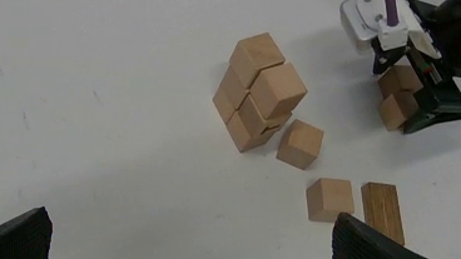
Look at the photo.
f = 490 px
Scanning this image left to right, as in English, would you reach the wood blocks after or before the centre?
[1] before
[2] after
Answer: [2] after
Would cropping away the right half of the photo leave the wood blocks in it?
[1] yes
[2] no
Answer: [2] no
